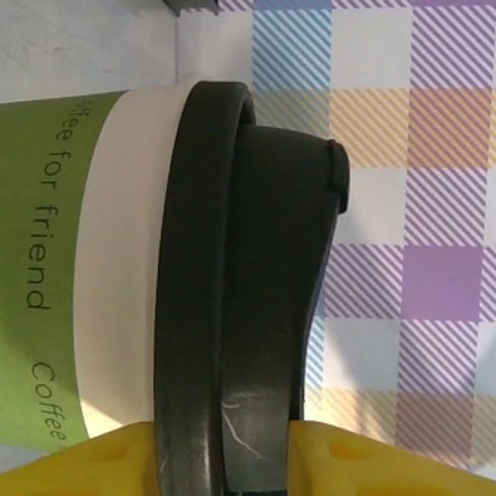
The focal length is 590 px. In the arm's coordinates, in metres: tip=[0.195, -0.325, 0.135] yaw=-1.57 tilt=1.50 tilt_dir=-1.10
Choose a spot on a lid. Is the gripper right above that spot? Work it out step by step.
Lid: pixel (230, 319)
Spot straight below the gripper: (226, 452)
Offset right in the picture ≈ -0.002 m
Offset up in the picture ≈ 0.022 m
Picture right, in the arm's axes = (cos(yaw), sin(yaw)) = (cos(-1.57), sin(-1.57)) = (0.001, -1.000)
Picture up, in the arm's axes = (-sin(yaw), cos(yaw)) = (1.000, 0.001)
Move = offset right × picture right + offset up × picture up = -0.002 × (0.001, -1.000) + 0.022 × (1.000, 0.001) = (0.022, 0.002) m
Goal = tip + move = (0.195, -0.325) + (0.022, 0.002) = (0.217, -0.323) m
Distance to move = √(0.022² + 0.002²) = 0.022 m
Lined up (within 0.02 m)? 0.022 ≥ 0.02, so no
